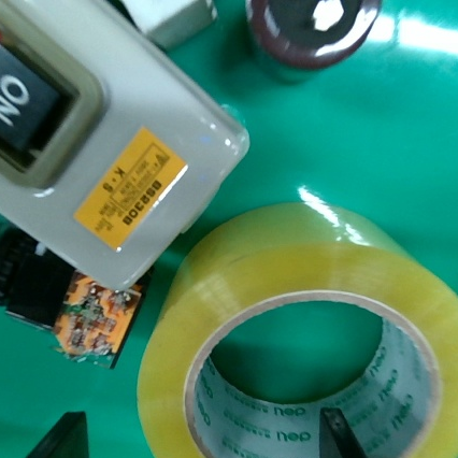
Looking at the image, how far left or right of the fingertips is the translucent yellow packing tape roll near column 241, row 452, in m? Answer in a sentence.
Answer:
For the fingers to line up with the translucent yellow packing tape roll near column 241, row 452, the hand should shift 0.014 meters right.
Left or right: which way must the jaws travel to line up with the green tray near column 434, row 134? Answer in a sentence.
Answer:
To line up with the green tray near column 434, row 134, the gripper must shift right.
